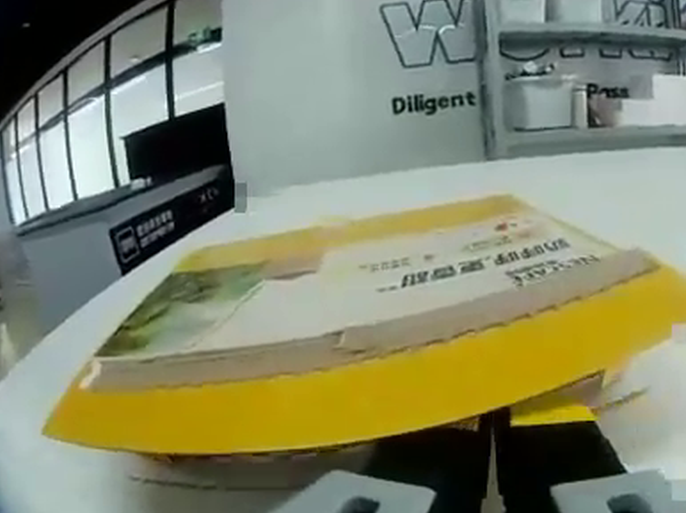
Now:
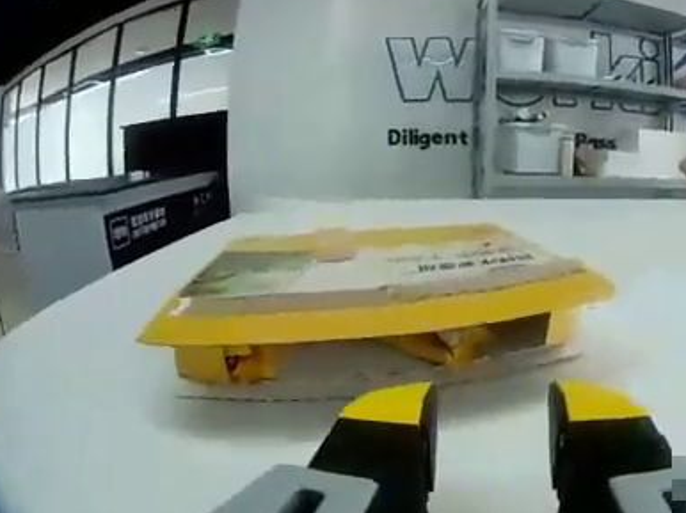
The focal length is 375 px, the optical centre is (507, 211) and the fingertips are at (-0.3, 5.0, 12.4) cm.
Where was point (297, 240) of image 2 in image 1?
[256, 246]
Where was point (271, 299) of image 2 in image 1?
[184, 362]
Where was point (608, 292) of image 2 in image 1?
out of view
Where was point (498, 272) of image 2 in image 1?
[524, 280]
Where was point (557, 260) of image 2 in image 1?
[610, 251]
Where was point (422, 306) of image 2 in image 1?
[397, 365]
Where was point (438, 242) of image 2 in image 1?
[434, 228]
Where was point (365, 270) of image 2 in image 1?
[329, 291]
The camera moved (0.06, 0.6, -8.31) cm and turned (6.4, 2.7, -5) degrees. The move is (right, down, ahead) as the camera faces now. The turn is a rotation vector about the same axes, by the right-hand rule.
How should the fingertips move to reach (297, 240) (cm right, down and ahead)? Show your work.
In image 1: (256, 246)
Lens distortion: too large to triangulate
Depth by eye ≈ 27.4 cm
Right of the camera ≈ -17.3 cm
Down from the camera ≈ 2.4 cm
Offset = (right, down, depth) - fingertips = (-17.3, 2.4, 27.4) - (-0.3, 5.0, 12.4) = (-17.0, -2.6, 15.0) cm
Would closing now pinch that exact spot? no
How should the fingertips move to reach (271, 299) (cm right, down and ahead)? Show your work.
In image 1: (184, 362)
Lens distortion: too large to triangulate
Depth by eye ≈ 15.8 cm
Right of the camera ≈ -11.9 cm
Down from the camera ≈ 4.4 cm
Offset = (right, down, depth) - fingertips = (-11.9, 4.4, 15.8) - (-0.3, 5.0, 12.4) = (-11.6, -0.6, 3.4) cm
Would closing now pinch that exact spot? no
